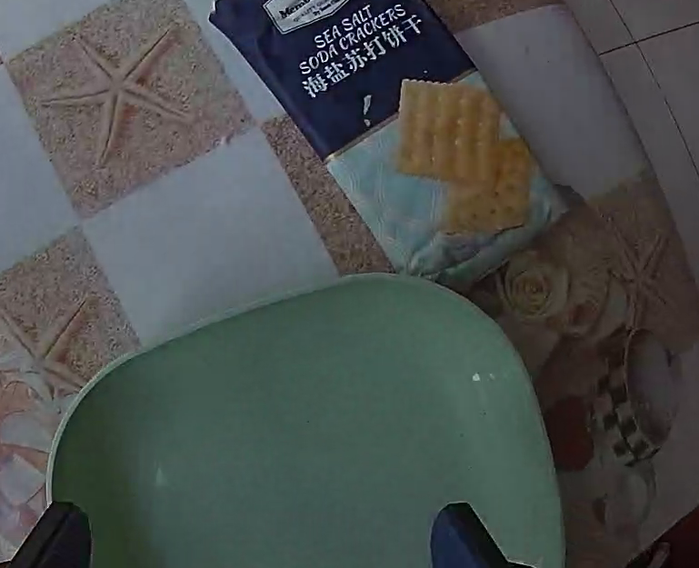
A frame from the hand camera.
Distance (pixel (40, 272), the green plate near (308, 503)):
6.6 inches.
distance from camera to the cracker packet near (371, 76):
9.3 inches.
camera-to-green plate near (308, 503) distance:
9.6 inches.
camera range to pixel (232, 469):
9.4 inches.
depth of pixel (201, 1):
9.8 inches.
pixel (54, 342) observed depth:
9.4 inches.
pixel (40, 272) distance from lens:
9.4 inches.
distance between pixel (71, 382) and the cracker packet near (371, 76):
7.7 inches.
